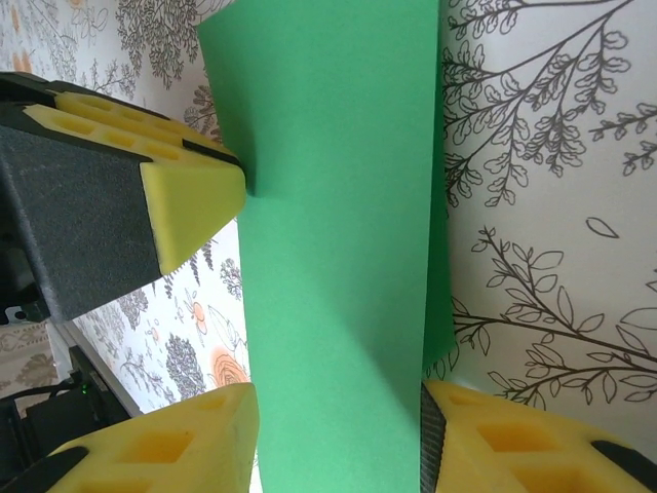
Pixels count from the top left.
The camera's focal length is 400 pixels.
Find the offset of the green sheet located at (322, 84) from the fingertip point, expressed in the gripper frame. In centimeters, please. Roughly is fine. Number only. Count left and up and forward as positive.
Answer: 0, 7, 5
